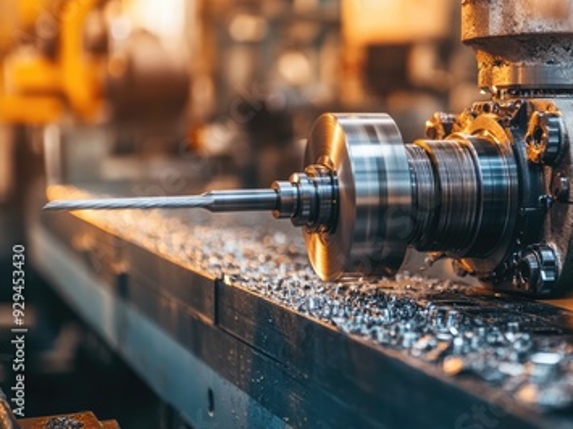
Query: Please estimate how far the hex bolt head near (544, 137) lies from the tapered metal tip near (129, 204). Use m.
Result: 0.269 meters
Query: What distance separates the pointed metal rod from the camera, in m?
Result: 0.947 meters
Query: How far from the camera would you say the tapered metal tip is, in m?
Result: 0.952 meters
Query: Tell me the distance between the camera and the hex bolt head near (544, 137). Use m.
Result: 0.942 meters
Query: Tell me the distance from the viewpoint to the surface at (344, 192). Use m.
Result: 0.931 meters
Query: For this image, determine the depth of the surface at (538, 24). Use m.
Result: 0.973 meters
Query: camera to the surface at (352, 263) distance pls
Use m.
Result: 0.941 meters
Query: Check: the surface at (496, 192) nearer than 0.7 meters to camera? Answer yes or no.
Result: no
